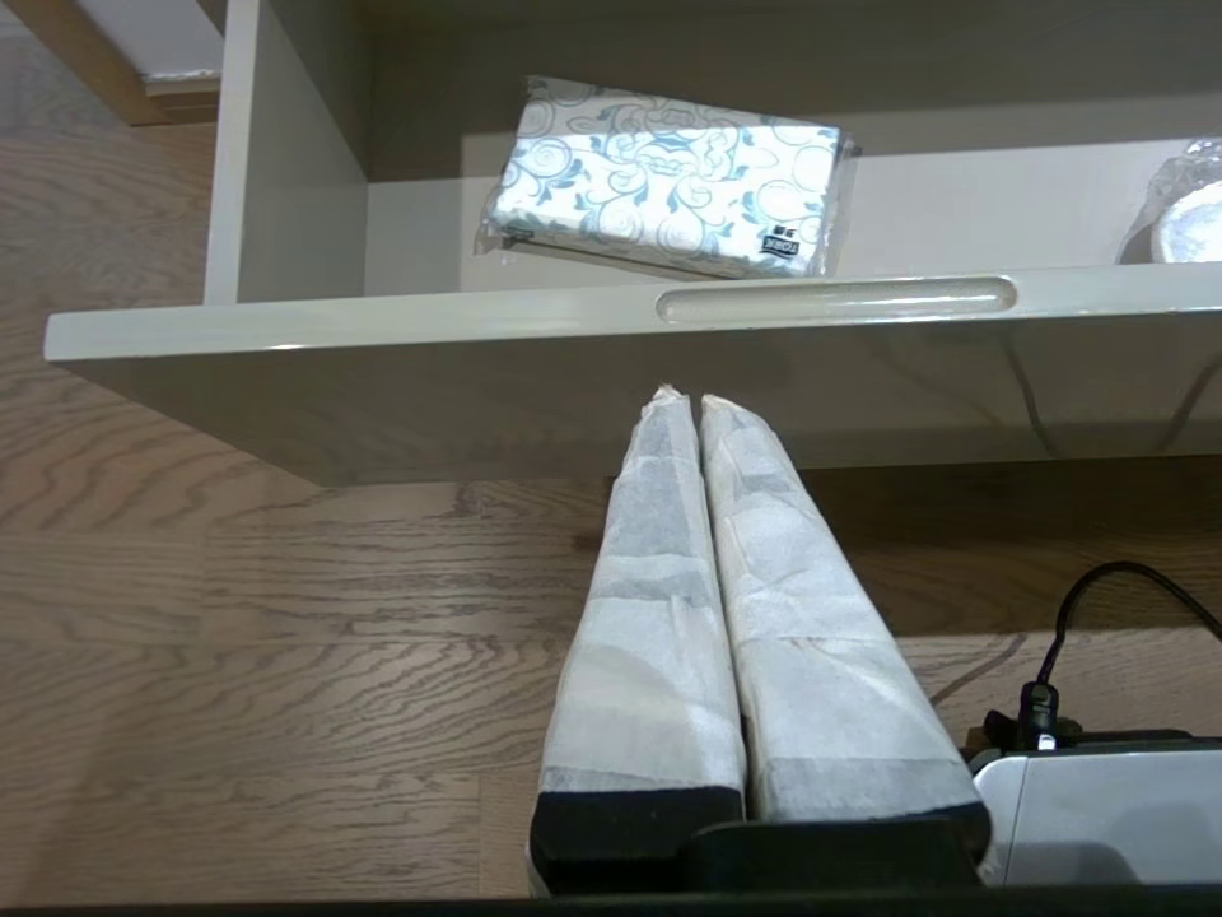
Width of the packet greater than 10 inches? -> No.
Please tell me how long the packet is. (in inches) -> 7.8 inches.
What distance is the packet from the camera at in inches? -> 19.4 inches.
